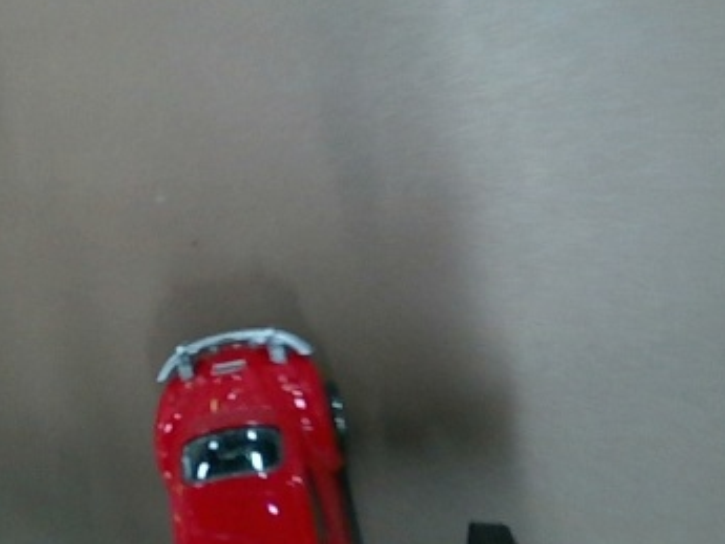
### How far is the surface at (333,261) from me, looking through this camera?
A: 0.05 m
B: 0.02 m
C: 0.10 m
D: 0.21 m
D

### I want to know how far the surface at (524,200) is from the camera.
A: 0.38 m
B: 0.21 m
B

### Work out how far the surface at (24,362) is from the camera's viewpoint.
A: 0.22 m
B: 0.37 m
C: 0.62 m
A

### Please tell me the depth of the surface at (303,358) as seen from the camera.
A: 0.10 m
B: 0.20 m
B

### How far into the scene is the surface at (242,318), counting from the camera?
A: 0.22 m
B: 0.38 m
A

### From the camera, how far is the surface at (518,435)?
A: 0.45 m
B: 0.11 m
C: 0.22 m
C

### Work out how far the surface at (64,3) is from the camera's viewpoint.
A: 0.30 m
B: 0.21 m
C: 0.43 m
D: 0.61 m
B

